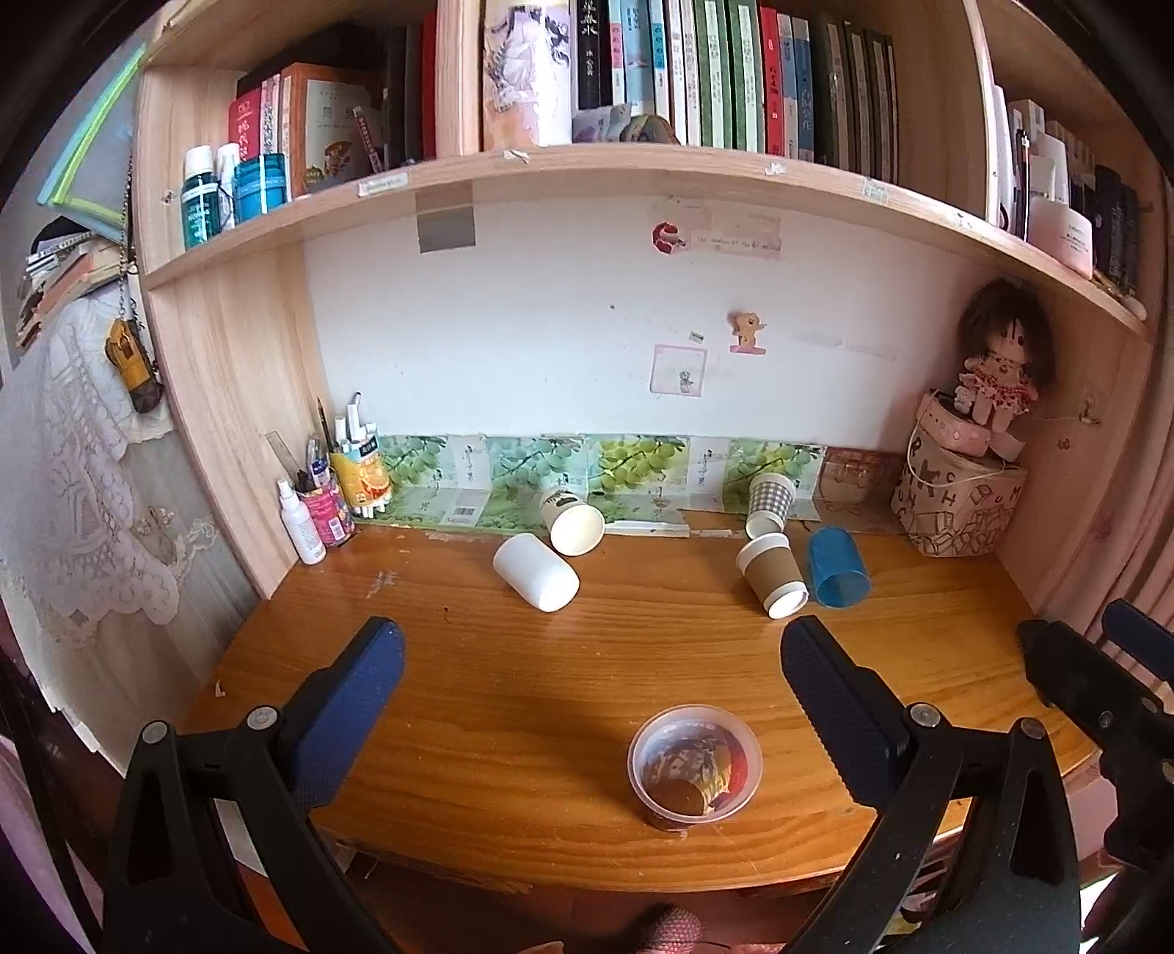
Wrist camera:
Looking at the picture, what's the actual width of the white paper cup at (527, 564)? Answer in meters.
I'd say 0.06 meters.
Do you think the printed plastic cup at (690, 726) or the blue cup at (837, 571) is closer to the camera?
That would be the printed plastic cup.
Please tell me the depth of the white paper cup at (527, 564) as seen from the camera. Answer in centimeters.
Depth: 51 centimeters.
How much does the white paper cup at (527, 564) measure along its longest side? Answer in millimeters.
I'd say 104 millimeters.
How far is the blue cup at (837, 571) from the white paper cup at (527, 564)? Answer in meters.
approx 0.36 meters
